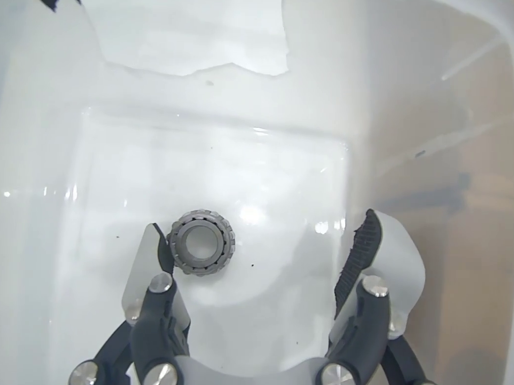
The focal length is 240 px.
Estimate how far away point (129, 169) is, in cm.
13.6
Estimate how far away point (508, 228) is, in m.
0.067
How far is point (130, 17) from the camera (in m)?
0.140
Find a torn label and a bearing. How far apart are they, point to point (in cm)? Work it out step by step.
Torn label: pixel (191, 25), depth ≈ 14.5 cm
Bearing: pixel (202, 243), depth ≈ 13.2 cm
Gap across the image ≈ 13.8 cm
Depth gap = 14.5 - 13.2 = 1.3 cm
Straight-line distance = √(gap across the image² + depth gap²) = √(13.8² + 1.3²) = 13.9 cm
